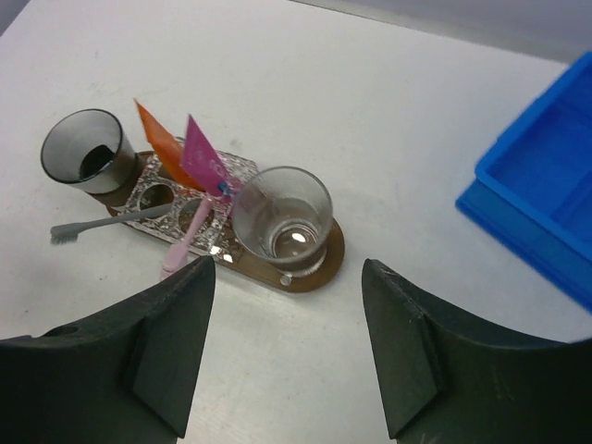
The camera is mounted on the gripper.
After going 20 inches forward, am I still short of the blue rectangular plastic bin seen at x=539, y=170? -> No.
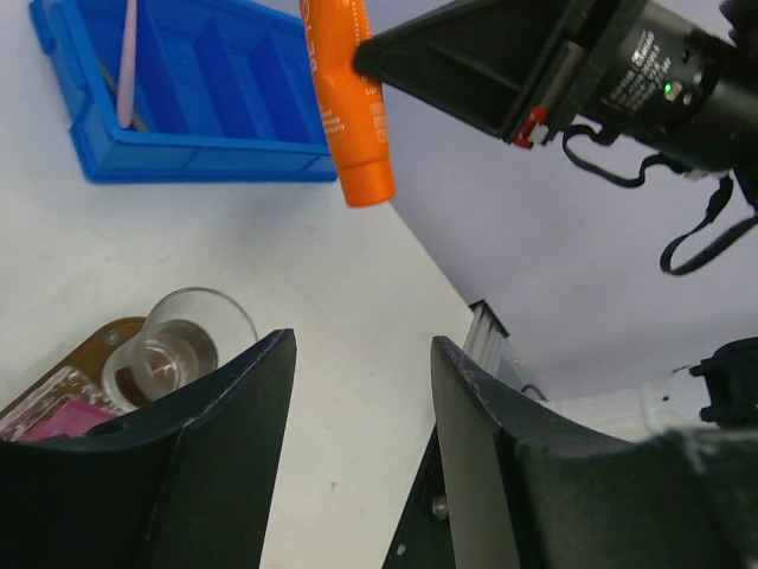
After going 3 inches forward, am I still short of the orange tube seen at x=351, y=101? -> Yes.
